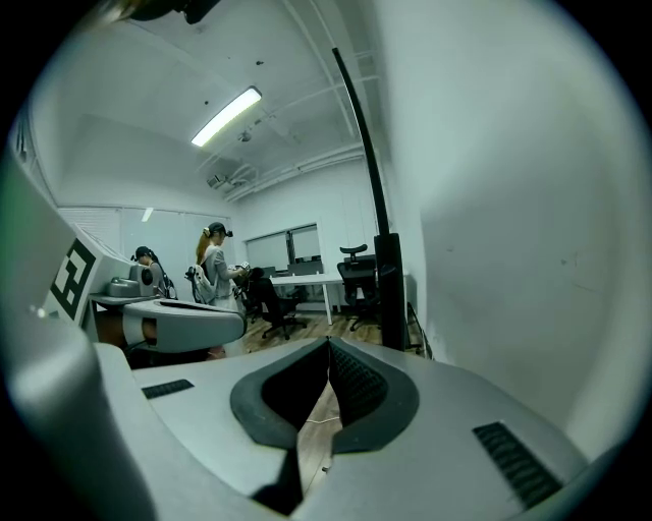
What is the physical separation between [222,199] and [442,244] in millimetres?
4516

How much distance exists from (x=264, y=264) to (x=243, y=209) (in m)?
1.61

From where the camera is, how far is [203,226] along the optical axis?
289.1 centimetres

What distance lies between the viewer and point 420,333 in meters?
1.60

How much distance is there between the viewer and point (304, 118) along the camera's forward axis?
2.30 meters

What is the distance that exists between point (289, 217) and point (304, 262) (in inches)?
40.99

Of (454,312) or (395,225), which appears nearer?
(454,312)

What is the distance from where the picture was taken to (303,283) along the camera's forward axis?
2446mm

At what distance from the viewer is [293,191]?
10.395 ft

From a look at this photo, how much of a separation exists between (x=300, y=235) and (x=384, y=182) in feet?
6.56

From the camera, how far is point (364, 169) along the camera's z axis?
266.1 centimetres

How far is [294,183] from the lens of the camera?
3146 mm

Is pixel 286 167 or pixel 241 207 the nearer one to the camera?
pixel 286 167

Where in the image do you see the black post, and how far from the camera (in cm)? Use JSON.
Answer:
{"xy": [389, 290], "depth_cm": 22.3}

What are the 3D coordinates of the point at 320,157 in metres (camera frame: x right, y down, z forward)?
(-0.128, -1.938, 2.588)

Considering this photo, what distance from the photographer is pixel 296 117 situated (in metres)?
2.26

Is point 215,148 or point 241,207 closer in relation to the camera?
point 215,148

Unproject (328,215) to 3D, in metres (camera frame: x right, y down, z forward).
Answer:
(0.026, -0.864, 2.915)
